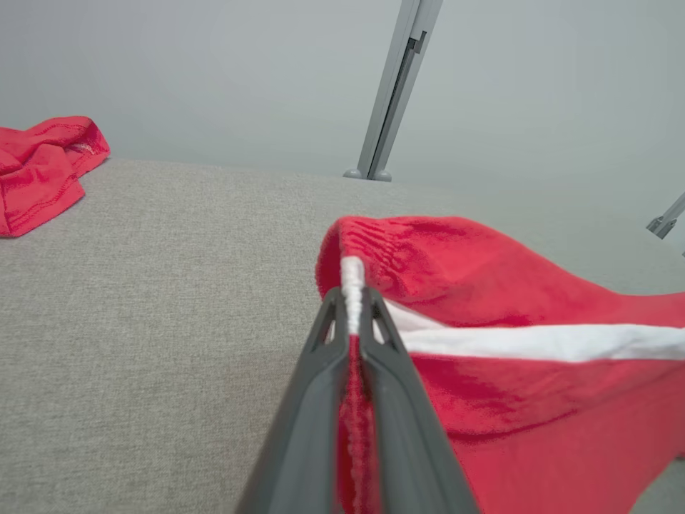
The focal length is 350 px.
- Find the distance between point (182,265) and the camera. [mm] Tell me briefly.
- That's 244mm.
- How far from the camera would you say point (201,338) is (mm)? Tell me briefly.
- Maybe 205mm.
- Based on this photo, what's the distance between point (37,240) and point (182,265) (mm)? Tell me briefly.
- I get 96mm.
